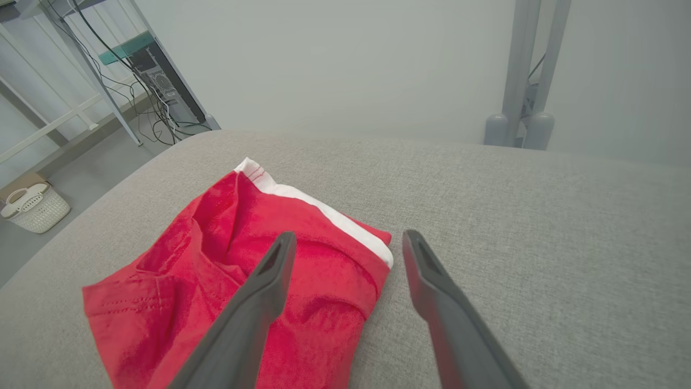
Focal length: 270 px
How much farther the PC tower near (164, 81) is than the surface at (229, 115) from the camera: 27.5 cm.
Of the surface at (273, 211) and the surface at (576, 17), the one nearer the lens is the surface at (273, 211).
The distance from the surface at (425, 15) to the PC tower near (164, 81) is 123.5 cm.
